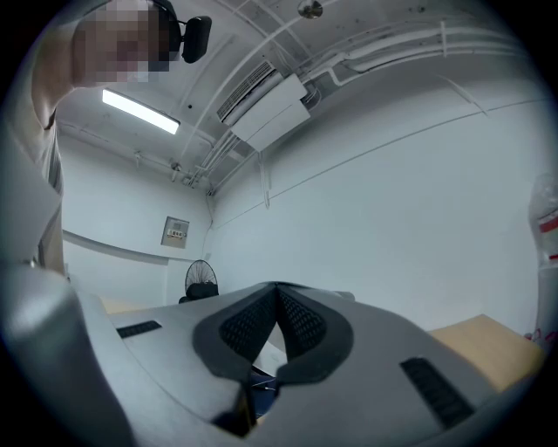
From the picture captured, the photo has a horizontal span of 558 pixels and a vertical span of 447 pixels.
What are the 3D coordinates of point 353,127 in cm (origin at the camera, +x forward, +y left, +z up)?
(106.9, -74.3, 95.5)

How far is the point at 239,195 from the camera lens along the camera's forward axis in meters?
2.18

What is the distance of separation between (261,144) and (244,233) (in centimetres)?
123.1

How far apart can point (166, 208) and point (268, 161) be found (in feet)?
7.09

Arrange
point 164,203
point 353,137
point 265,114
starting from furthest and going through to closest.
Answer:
point 164,203, point 265,114, point 353,137

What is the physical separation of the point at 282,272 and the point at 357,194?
0.96 metres

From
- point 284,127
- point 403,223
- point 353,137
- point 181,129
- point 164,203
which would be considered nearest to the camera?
point 403,223

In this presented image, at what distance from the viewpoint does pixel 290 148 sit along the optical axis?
1641mm

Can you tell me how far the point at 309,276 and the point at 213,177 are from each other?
8.855ft

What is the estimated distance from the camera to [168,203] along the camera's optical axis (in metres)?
2.15

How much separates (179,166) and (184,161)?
1.415 feet

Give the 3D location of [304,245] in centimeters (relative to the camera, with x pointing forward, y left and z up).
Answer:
(113.9, -21.5, -21.8)

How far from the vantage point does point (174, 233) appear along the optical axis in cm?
212.6

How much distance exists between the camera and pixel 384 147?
83.3cm

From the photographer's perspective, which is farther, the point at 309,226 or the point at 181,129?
the point at 181,129

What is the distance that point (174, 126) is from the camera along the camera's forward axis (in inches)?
45.29

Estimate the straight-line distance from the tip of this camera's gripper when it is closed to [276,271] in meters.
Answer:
1.24

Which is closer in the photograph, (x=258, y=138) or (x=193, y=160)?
(x=258, y=138)

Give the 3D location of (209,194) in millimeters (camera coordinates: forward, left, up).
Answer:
(2881, 1680, 637)

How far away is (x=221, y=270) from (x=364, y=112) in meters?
2.89

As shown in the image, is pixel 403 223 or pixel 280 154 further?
pixel 280 154

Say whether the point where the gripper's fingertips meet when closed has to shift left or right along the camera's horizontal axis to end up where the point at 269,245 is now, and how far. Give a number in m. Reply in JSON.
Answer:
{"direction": "left", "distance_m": 0.108}

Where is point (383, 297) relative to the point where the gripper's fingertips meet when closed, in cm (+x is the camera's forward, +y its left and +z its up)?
(53.4, -65.8, -43.0)

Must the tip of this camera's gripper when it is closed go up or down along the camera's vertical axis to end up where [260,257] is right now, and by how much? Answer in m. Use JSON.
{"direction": "down", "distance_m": 0.360}

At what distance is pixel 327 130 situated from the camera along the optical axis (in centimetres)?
128.9

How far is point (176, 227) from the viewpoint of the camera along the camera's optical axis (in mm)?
2177

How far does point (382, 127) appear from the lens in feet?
2.83
